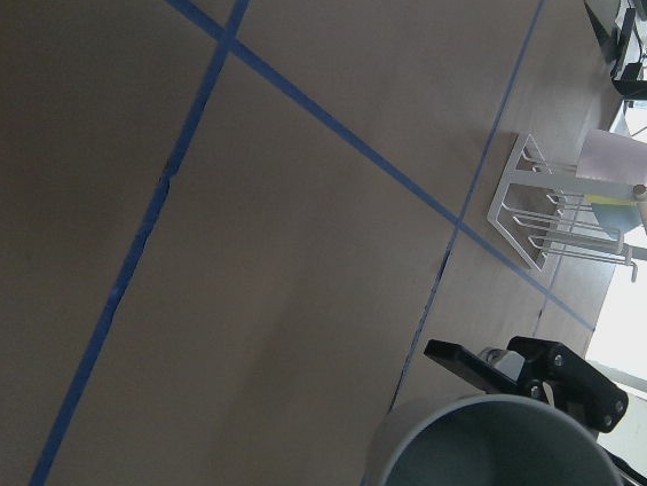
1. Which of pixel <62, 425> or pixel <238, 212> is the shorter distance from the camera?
Pixel <62, 425>.
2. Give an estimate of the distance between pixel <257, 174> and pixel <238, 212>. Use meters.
Approx. 0.033 m.
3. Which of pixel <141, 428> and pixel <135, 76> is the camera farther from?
Pixel <141, 428>.
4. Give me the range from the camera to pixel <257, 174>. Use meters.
Approx. 0.411 m.
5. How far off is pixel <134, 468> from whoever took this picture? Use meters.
Approx. 0.390 m.
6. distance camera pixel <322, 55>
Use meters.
Approx. 0.432 m.
